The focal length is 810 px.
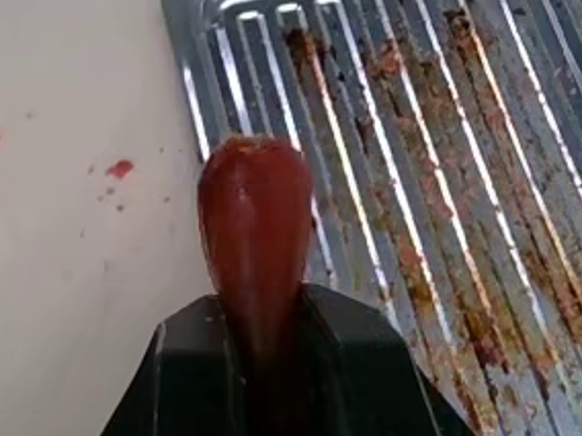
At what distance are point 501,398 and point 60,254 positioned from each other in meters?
0.133

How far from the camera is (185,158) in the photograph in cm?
25.2

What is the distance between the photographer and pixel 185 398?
0.071m

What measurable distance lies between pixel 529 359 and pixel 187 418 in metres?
0.176

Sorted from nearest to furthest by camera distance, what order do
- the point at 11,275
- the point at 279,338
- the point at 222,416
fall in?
the point at 222,416 → the point at 279,338 → the point at 11,275

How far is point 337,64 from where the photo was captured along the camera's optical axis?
0.262 metres

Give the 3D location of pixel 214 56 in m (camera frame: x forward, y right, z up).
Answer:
(0.262, -0.025, 0.052)

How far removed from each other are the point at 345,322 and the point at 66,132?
0.193 m

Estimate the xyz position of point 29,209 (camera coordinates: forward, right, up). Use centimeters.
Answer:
(24.5, -8.1, 0.3)

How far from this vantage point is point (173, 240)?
0.242m

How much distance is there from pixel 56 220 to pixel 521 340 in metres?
0.140

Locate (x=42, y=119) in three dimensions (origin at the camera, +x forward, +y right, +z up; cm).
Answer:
(25.7, -8.0, 3.2)

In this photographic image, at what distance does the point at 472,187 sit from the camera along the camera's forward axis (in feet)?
0.810

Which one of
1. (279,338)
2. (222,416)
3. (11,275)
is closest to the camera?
(222,416)

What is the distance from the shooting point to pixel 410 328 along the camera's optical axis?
0.754 feet

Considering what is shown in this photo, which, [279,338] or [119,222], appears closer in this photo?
[279,338]

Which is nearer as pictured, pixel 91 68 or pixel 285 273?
pixel 285 273

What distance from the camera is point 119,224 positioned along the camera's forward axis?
9.59 inches

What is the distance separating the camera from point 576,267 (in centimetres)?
23.7

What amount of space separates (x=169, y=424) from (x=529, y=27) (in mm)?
232

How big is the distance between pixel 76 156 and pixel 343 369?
0.195 metres

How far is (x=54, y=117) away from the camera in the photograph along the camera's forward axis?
0.258 meters
